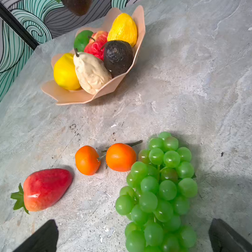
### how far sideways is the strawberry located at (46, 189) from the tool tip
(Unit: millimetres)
left 131 mm

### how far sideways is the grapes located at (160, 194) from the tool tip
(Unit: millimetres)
right 28 mm

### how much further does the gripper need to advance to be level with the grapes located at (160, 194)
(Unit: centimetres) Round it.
5 cm

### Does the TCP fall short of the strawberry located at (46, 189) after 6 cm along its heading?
yep

